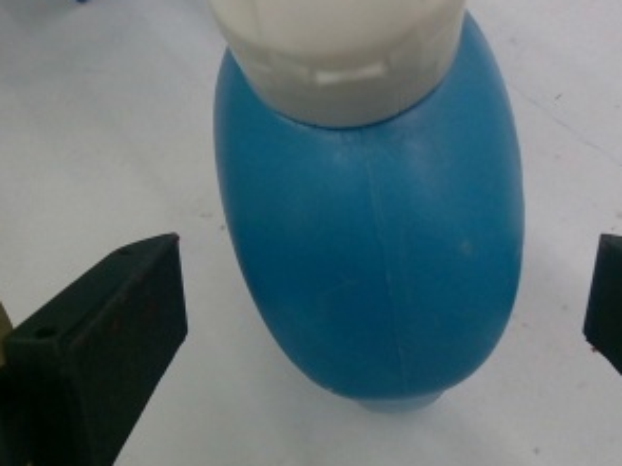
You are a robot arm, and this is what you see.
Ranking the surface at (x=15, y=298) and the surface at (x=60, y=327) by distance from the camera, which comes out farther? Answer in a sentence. The surface at (x=15, y=298) is deeper.
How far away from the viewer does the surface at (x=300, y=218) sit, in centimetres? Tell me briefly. Estimated at 6.5 centimetres.
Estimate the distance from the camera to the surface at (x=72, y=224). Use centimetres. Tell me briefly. Maybe 27.8 centimetres.
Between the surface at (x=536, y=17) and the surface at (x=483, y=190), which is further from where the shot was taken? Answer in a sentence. I think the surface at (x=536, y=17).
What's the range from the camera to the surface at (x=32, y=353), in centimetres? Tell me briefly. About 6.1 centimetres.
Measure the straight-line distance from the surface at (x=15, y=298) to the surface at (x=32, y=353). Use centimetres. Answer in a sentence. It's about 24.4 centimetres.
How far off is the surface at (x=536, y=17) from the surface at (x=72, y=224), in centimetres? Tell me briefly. About 30.9 centimetres.
